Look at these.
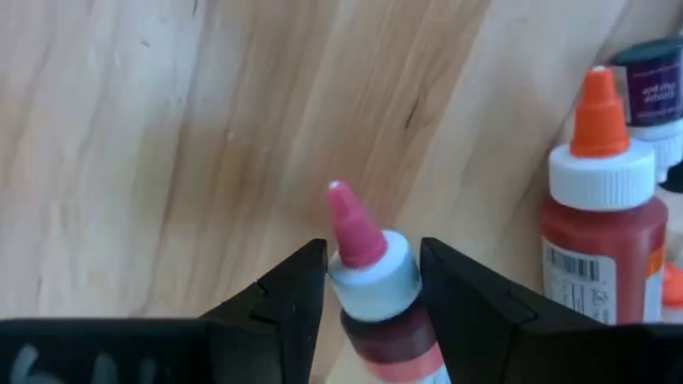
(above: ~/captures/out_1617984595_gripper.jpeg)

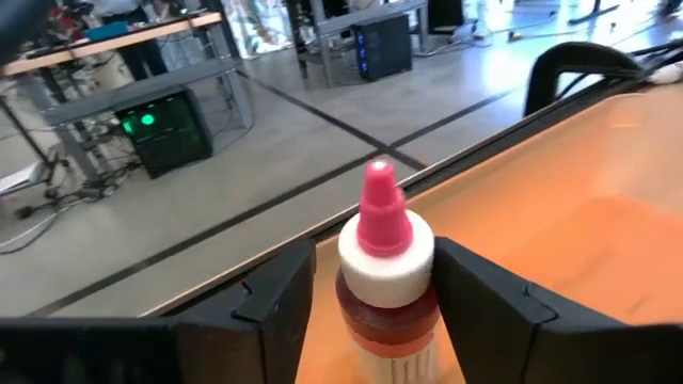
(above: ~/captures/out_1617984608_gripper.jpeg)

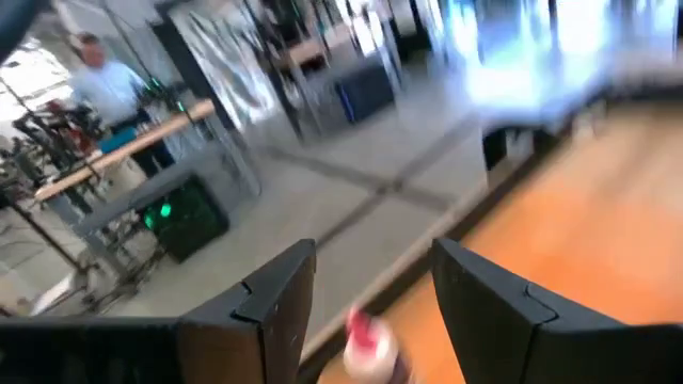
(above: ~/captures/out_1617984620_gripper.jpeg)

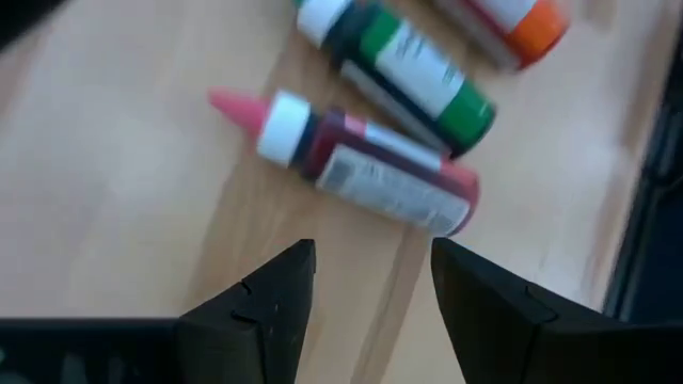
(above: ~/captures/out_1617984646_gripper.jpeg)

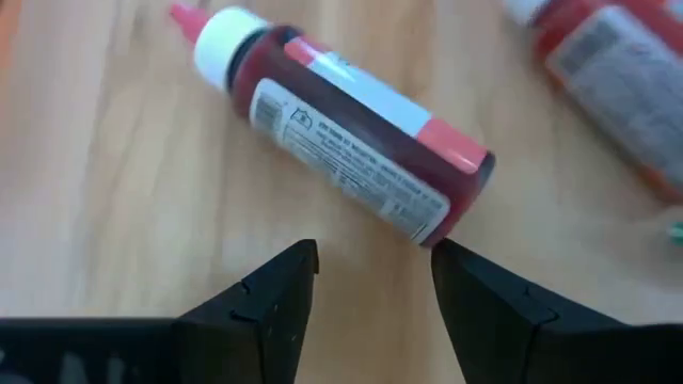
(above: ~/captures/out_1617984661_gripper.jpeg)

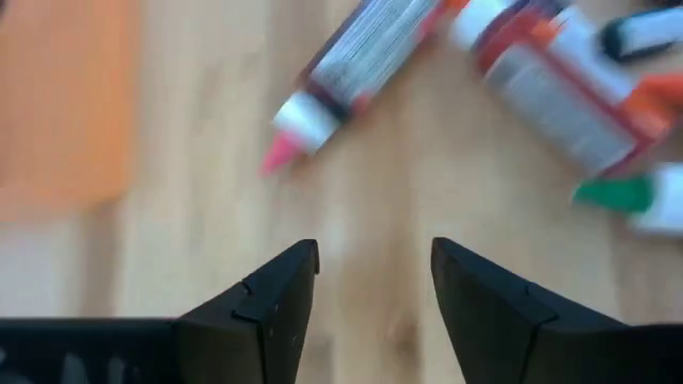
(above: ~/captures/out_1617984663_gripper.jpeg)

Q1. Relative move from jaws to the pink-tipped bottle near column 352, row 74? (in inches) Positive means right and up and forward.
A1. [-0.2, 2.1, 2.7]

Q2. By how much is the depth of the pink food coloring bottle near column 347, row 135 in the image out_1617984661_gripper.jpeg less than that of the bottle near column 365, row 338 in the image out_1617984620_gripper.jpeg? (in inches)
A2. 4.0

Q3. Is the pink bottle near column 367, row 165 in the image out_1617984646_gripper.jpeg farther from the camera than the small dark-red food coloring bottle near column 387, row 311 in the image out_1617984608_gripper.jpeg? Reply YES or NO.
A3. YES

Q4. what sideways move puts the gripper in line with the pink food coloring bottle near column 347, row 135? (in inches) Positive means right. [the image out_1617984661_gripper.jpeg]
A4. -0.4

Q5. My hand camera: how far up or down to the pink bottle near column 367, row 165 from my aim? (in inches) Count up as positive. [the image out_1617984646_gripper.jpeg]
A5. 0.8

